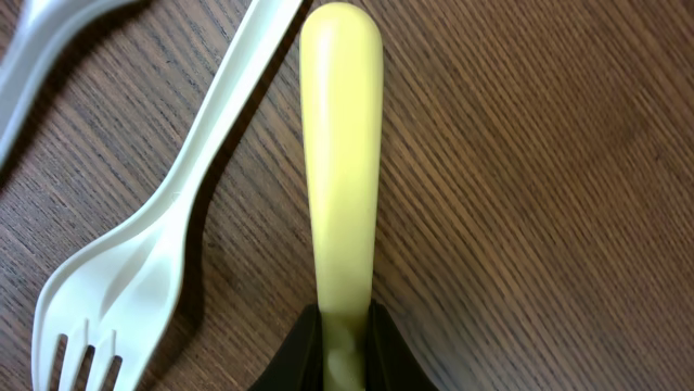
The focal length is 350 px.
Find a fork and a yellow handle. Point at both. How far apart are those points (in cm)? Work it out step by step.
Fork: pixel (112, 291), depth ≈ 9.0 cm
Yellow handle: pixel (338, 135), depth ≈ 8.6 cm
Offset across the image ≈ 7.0 cm
Depth offset = 9.0 - 8.6 = 0.4 cm
Distance = √(offset across the image² + depth offset²) = √(7.0² + 0.4²) = 7.0 cm
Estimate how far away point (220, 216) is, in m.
0.095
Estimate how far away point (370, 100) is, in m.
0.088
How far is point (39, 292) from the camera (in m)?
0.090
